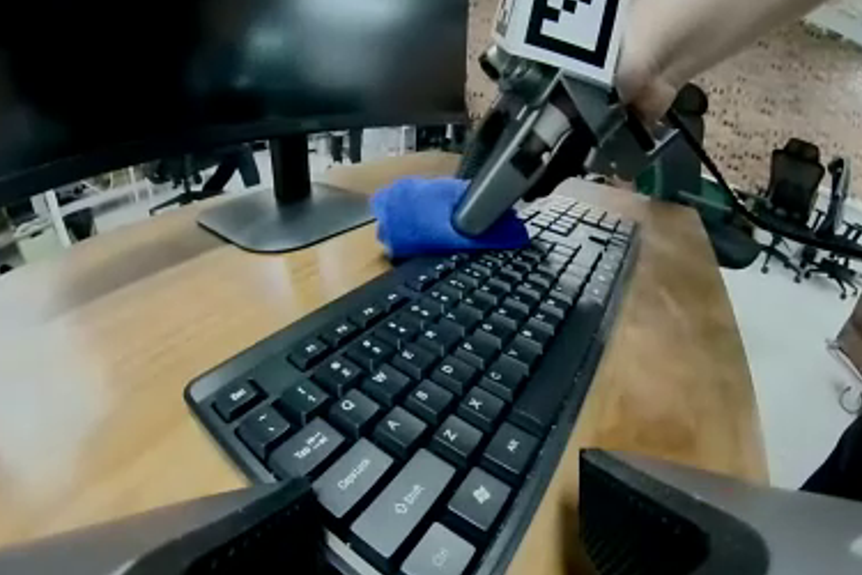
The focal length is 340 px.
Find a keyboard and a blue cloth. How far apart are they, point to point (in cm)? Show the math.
Keyboard: pixel (426, 399), depth ≈ 13.1 cm
Blue cloth: pixel (417, 208), depth ≈ 24.9 cm
Difference in the image plane ≈ 10.5 cm
Depth difference = 24.9 - 13.1 = 11.8 cm
Straight-line distance = √(difference in the image plane² + depth difference²) = √(10.5² + 11.8²) = 15.8 cm
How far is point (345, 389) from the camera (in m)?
0.133
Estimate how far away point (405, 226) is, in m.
0.251
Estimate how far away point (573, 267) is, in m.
0.255
